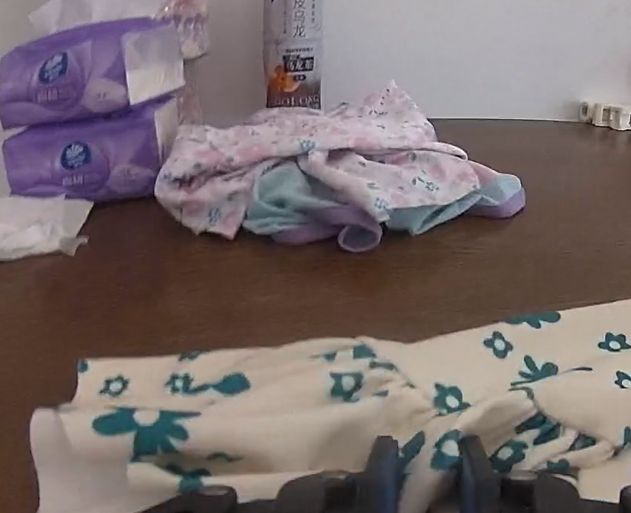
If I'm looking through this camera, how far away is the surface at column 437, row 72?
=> approximately 64.9 centimeters
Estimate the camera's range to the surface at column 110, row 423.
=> approximately 14.5 centimeters
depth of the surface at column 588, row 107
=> approximately 66.2 centimeters
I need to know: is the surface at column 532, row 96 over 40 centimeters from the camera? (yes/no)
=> yes
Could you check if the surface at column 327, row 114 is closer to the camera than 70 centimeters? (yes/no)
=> yes
